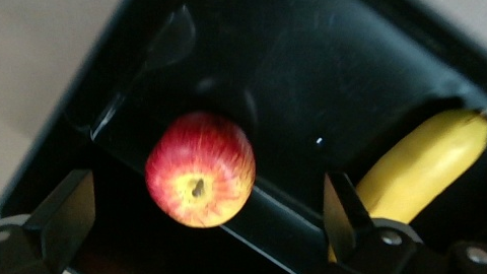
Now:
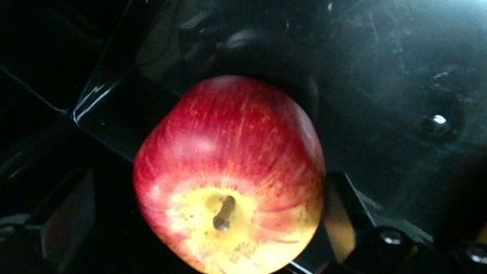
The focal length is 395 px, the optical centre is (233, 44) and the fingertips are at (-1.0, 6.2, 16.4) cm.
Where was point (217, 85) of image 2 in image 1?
[187, 118]
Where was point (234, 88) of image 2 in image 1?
[198, 120]
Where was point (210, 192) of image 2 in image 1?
[189, 178]
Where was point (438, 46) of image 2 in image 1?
[317, 98]
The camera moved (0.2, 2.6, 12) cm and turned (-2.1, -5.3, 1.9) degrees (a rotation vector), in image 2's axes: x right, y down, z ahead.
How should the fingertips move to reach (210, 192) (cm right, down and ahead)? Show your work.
Same point in image 1: (189, 178)
Lens distortion: small
Without the rotation = (189, 178) rotated by (2.1, 5.3, -1.9) degrees = (230, 162)
Shift in y = 162 − 192 = -30 px
Pixels from centre = 162 − 44 = 118 px
Depth = (focal length × move down − pixels from centre × move ahead) ÷ shift = (395 × 2.6 − 118 × 12) ÷ (-30) = (1027 − 1416) ÷ (-30) = -389 ÷ (-30) = 13.0 cm
Right of the camera = (x − centre x) × depth ÷ focal length = (210 − 233) × 13.0 ÷ 395 = -0.8 cm
Down from the camera = (y − centre y) × depth ÷ focal length = (192 − 44) × 13.0 ÷ 395 = 4.9 cm
Offset = (right, down, depth) − fingertips = (-0.8, 4.9, 13.0) − (-1.0, 6.2, 16.4) = (0.2, -1.3, -3.4) cm
Between the fingers? maybe
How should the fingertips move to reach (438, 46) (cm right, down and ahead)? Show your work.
Same point in image 1: (317, 98)
Lens distortion: small
Without the rotation = (317, 98) rotated by (2.1, 5.3, -1.9) degrees = (357, 81)
Shift in x = 357 − 438 = -81 px
Pixels from centre = 357 − 233 = 124 px
Depth = (focal length × move right − pixels from centre × move ahead) ÷ shift = (395 × 0.2 − 124 × 12) ÷ (-81) = (79 − 1488) ÷ (-81) = -1409 ÷ (-81) = 17.4 cm
Right of the camera = (x − centre x) × depth ÷ focal length = (438 − 233) × 17.4 ÷ 395 = 9.0 cm
Down from the camera = (y − centre y) × depth ÷ focal length = (46 − 44) × 17.4 ÷ 395 = 0.1 cm
Offset = (right, down, depth) − fingertips = (9.0, 0.1, 17.4) − (-1.0, 6.2, 16.4) = (10.0, -6.1, 1.0) cm
Between the fingers? no
